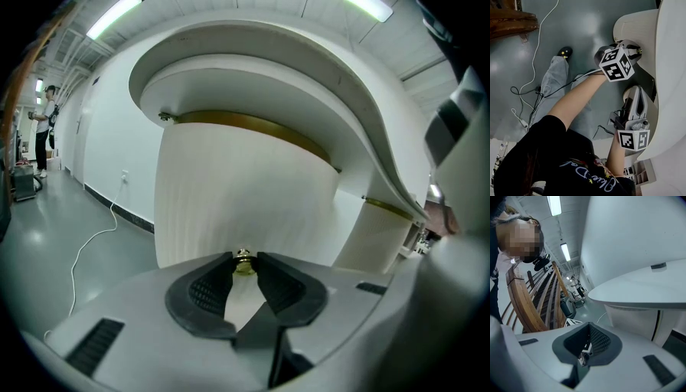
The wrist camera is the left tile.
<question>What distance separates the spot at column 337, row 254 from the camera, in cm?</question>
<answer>53.5 cm.</answer>
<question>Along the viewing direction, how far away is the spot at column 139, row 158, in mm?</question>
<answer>729 mm.</answer>
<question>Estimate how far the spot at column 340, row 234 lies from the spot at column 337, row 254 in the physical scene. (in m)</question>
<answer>0.152 m.</answer>
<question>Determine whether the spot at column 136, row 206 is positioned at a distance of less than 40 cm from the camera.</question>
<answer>No.</answer>
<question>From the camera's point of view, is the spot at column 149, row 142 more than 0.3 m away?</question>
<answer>Yes.</answer>
